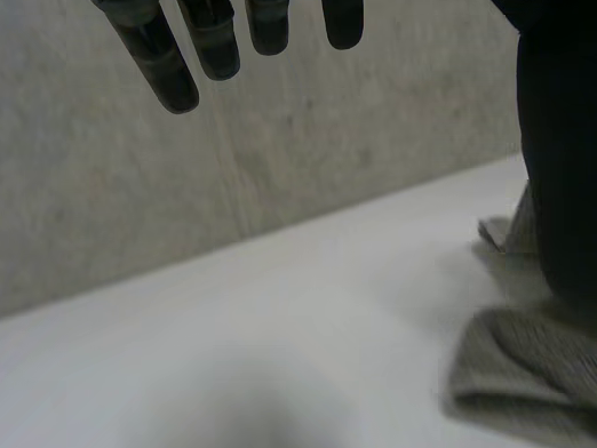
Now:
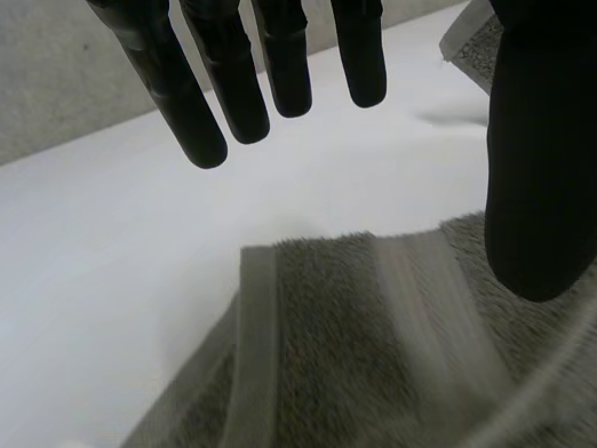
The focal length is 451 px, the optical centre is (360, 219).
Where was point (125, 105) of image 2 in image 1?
[92, 275]
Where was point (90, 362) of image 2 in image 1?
out of view
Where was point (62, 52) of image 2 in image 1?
[31, 219]
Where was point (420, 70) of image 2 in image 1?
[416, 248]
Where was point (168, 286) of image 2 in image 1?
out of view
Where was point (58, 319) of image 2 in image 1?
out of view
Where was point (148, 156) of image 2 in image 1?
[98, 342]
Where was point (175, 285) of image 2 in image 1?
out of view
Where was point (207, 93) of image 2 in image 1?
[186, 262]
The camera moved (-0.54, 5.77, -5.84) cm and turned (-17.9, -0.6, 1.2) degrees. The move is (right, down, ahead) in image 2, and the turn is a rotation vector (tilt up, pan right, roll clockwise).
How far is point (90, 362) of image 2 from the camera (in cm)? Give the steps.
Match in image 1: out of view, so can't triangulate
Depth ≈ 26.8 cm
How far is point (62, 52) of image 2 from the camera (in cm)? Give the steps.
Match in image 1: (31, 219)
Lens distortion: small
Corrected for the turn = (31, 219) rotated by (17.9, 0.6, -1.2) degrees = (21, 81)
Parallax in x = 21 − 62 = -41 px
Pixels from centre = 21 − 360 = -339 px
Depth = (focal length × move right − pixels from centre × move ahead) ÷ parallax = (451 × (-0.54) − (-339) × (-5.84)) ÷ (-41) = (-243.54 − 1979.76) ÷ (-41) = -2223.3 ÷ (-41) = 54.2 cm
